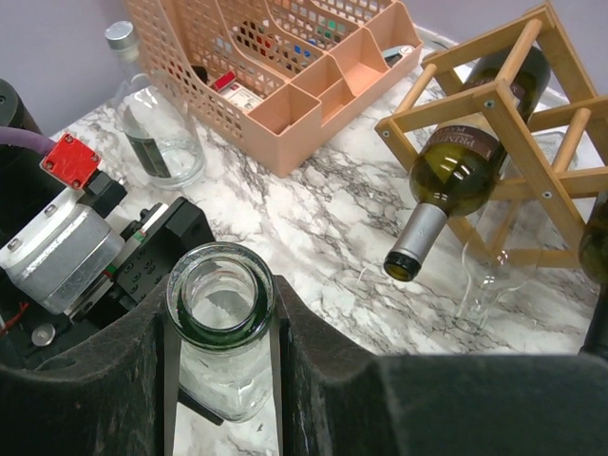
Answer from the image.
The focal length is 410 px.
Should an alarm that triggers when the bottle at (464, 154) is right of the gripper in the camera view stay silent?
No
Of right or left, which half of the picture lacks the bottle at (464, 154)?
Left
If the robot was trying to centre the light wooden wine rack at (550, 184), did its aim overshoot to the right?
No
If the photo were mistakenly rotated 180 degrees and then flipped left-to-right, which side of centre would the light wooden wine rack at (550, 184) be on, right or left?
Right
